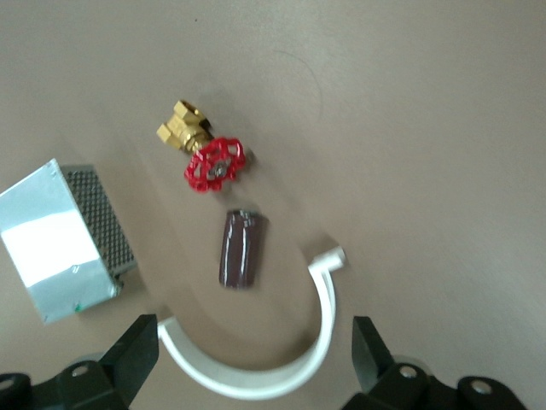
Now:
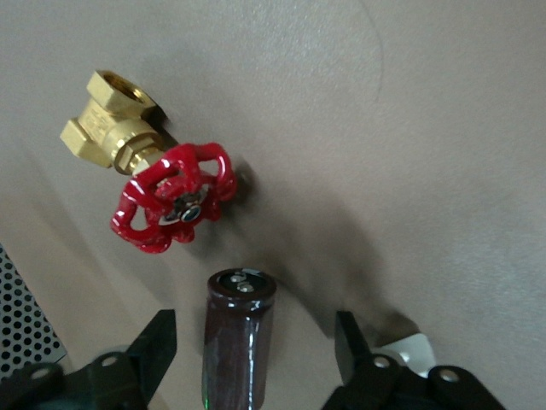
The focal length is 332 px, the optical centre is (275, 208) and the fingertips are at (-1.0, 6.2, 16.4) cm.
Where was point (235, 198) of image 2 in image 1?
[244, 169]
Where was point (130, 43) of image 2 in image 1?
[194, 86]
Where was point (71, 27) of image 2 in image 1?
[164, 77]
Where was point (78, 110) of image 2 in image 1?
[167, 119]
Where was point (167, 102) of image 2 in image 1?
[212, 117]
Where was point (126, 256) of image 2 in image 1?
[180, 201]
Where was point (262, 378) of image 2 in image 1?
[253, 267]
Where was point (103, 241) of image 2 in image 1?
[167, 193]
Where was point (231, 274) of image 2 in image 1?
[239, 211]
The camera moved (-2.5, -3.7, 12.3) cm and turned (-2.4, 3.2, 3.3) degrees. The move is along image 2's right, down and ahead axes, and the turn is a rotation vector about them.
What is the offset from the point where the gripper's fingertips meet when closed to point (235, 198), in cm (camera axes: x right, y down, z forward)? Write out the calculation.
Same point in image 1: (244, 169)
Lens distortion: small
With the camera's turn undone = (244, 169) rotated by (2.4, -3.2, -3.3) degrees = (222, 157)
Disparity in y = 157 - 198 = -41 px
Pixels from centre = 157 - 208 = -51 px
Depth = (focal length · move down - pixels from centre · move ahead) / disparity = (332 · (-3.7) - (-51) · 12.3) / (-41) = (-1228.4 - (-627.3)) / (-41) = -601.1 / (-41) = 14.7 cm
Right of the camera = (x - centre x) · depth / focal length = (235 - 275) · 14.7 / 332 = -1.8 cm
Down from the camera = (y - centre y) · depth / focal length = (198 - 208) · 14.7 / 332 = -0.4 cm
From the fingertips = (right, down, depth) - fingertips = (-1.8, -0.4, 14.7) - (-1.0, 6.2, 16.4) = (-0.8, -6.6, -1.7) cm
Between the fingers? no
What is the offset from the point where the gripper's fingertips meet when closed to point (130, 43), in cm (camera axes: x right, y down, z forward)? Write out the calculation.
Same point in image 1: (194, 86)
Lens distortion: small
With the camera's turn undone = (194, 86) rotated by (2.4, -3.2, -3.3) degrees = (165, 73)
Disparity in x = 165 - 130 = 35 px
Pixels from centre = 165 - 275 = -110 px
Depth = (focal length · move right - pixels from centre · move ahead) / disparity = (332 · (-2.5) - (-110) · 12.3) / 35 = (-830 - (-1353)) / 35 = 523 / 35 = 14.9 cm
Right of the camera = (x - centre x) · depth / focal length = (130 - 275) · 14.9 / 332 = -6.5 cm
Down from the camera = (y - centre y) · depth / focal length = (43 - 208) · 14.9 / 332 = -7.4 cm
From the fingertips = (right, down, depth) - fingertips = (-6.5, -7.4, 14.9) - (-1.0, 6.2, 16.4) = (-5.5, -13.6, -1.5) cm
Between the fingers? no
